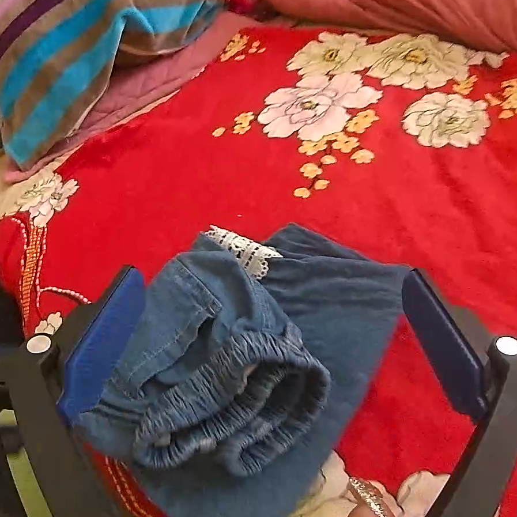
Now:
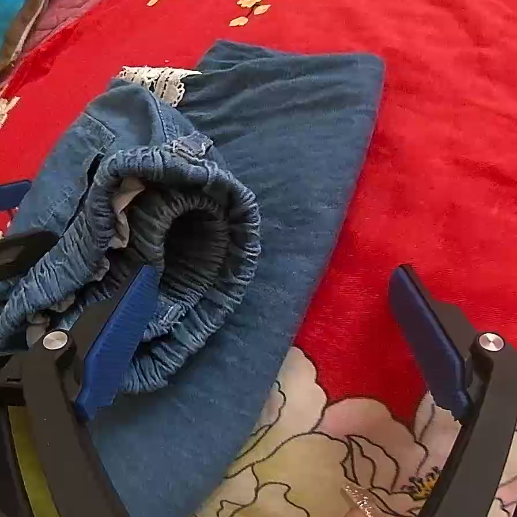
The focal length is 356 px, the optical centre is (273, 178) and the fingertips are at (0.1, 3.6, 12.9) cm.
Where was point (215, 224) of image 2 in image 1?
[297, 381]
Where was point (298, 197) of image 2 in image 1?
[348, 367]
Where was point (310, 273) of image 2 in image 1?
[350, 412]
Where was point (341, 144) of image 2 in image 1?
[379, 336]
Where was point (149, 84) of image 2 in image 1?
[236, 252]
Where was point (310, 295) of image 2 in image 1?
[348, 424]
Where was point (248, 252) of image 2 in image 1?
[320, 401]
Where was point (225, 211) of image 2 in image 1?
[305, 375]
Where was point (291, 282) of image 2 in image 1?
[338, 416]
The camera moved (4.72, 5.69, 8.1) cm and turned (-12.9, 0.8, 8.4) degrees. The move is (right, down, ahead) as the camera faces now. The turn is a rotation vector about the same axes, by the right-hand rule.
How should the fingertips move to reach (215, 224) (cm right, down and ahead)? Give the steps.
Same point in image 1: (297, 381)
Lens distortion: too large to triangulate
Estimated depth ≈ 11.6 cm
Right of the camera = (x - centre x) * depth / focal length = (215 - 273) * 11.6 / 356 = -1.9 cm
Down from the camera = (y - centre y) * depth / focal length = (224 - 178) * 11.6 / 356 = 1.5 cm
Offset = (right, down, depth) - fingertips = (-1.9, 1.5, 11.6) - (0.1, 3.6, 12.9) = (-2.0, -2.1, -1.3) cm
Between the fingers? no
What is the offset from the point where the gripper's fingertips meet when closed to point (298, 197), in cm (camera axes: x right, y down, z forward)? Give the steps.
Same point in image 1: (348, 367)
Lens distortion: too large to triangulate
Estimated depth ≈ 14.3 cm
Right of the camera = (x - centre x) * depth / focal length = (298 - 273) * 14.3 / 356 = 1.0 cm
Down from the camera = (y - centre y) * depth / focal length = (197 - 178) * 14.3 / 356 = 0.8 cm
Offset = (right, down, depth) - fingertips = (1.0, 0.8, 14.3) - (0.1, 3.6, 12.9) = (0.9, -2.8, 1.4) cm
Between the fingers? no
